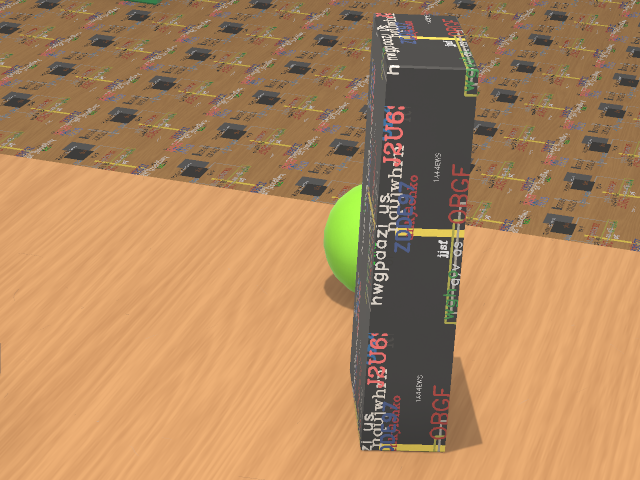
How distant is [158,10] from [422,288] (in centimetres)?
300.4

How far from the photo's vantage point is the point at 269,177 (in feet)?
9.577

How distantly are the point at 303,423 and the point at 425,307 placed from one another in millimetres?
89

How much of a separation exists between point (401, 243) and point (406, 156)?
0.129ft

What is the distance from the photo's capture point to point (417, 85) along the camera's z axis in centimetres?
77.6

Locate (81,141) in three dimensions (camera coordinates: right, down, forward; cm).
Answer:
(-38.1, -15.7, 302.4)

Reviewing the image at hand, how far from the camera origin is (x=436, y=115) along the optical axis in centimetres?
78.1

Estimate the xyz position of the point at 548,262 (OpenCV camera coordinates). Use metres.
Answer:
(0.127, 0.013, 1.052)

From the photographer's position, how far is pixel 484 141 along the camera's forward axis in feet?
10.268

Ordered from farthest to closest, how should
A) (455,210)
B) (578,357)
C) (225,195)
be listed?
(225,195) > (578,357) > (455,210)

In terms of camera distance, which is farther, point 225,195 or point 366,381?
point 225,195

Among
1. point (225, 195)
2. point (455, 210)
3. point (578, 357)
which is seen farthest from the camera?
point (225, 195)

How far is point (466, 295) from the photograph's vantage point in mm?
1004

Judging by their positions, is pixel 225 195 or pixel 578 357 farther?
pixel 225 195

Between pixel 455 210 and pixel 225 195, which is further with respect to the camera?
pixel 225 195

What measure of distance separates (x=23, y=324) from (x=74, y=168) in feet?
0.734

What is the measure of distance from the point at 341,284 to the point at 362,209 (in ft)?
0.473

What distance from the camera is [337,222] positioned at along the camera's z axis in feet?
3.188

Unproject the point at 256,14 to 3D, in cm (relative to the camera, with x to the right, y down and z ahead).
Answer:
(-12.6, -44.9, 376.6)

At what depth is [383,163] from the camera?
31.03 inches

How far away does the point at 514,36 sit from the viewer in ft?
12.204

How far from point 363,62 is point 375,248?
8.932 ft

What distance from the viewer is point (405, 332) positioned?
2.685ft
